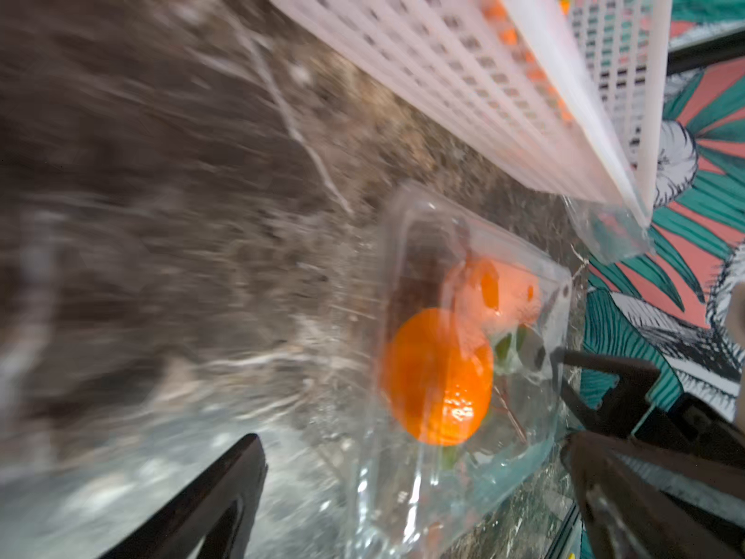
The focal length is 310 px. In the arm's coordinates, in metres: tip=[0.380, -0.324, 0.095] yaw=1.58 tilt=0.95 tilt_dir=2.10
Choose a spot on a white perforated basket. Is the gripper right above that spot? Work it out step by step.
White perforated basket: at (501, 68)
Going straight down, the gripper lands at: (288, 384)
Gap right in the picture: about 0.043 m
Gap up in the picture: about 0.121 m
Picture right, in the arm's axes = (cos(yaw), sin(yaw)) = (cos(1.58), sin(1.58)) = (-0.009, 1.000)
Picture up, in the arm's axes = (-sin(yaw), cos(yaw)) = (-1.000, -0.009)
Move = gap right * picture right + gap up * picture up = 0.043 * (-0.009, 1.000) + 0.121 * (-1.000, -0.009) = (-0.121, 0.042) m
New position = tip + move = (0.380, -0.324) + (-0.121, 0.042) = (0.259, -0.282) m
Length of the move = sqrt((-0.121)^2 + 0.042^2) = 0.128 m
Lined up (within 0.02 m)? 0.128 >= 0.02, so no
